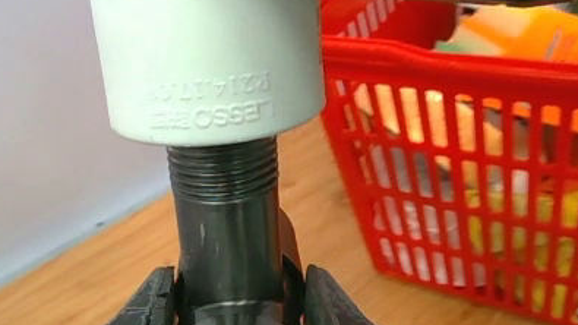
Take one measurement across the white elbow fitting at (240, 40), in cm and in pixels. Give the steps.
True size: about 3.4 cm
Endpoints: (98, 46), (319, 37)
Size in the image = sqrt((319 - 98)^2 + (46 - 37)^2) = 221 px
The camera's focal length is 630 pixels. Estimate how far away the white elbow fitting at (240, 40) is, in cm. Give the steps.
Distance from the camera = focal length * true size / size in the image = 630 * 3.4 / 221 = 9.7 cm
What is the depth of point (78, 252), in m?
0.659
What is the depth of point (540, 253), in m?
0.415
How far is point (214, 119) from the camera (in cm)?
9.4
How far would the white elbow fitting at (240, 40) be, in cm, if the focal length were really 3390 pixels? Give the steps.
Distance from the camera = focal length * true size / size in the image = 3390 * 3.4 / 221 = 52.2 cm
